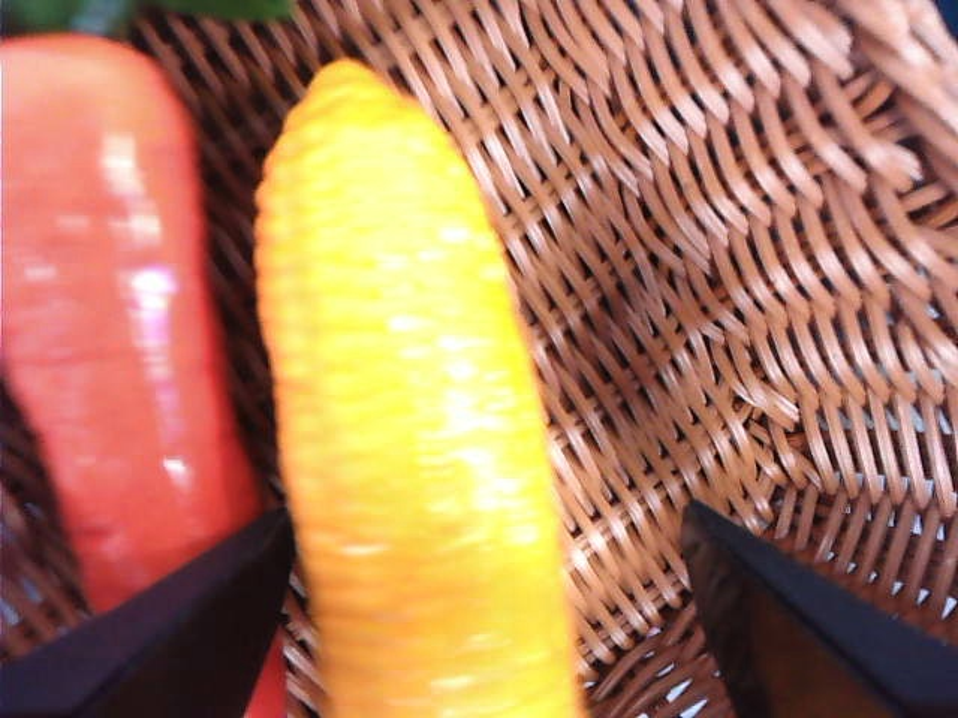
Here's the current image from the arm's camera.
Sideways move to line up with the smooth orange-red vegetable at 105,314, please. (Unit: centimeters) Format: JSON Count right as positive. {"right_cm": -6}
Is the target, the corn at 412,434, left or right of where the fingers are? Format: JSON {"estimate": "left"}
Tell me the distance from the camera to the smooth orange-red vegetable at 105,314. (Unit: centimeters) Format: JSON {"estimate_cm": 11}
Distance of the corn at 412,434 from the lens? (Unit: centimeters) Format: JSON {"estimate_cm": 10}
